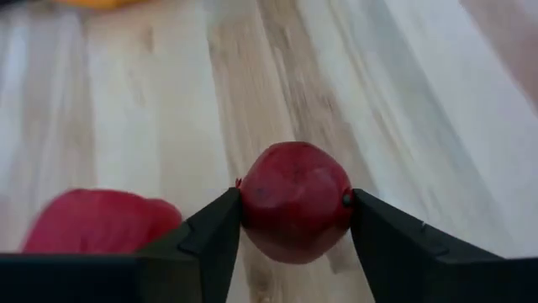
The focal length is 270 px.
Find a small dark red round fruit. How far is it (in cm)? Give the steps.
Pixel: (294, 202)
Edges: (253, 244), (335, 161)
Apparent span = √((335 - 253)² + (244 - 161)²) = 117 px
True span ≈ 4.3 cm
Depth = focal length · true span / apparent span = 270 · 4.3 / 117 = 9.9 cm
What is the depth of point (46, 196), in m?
0.181
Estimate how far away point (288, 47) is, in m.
0.192
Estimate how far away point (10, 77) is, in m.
0.230
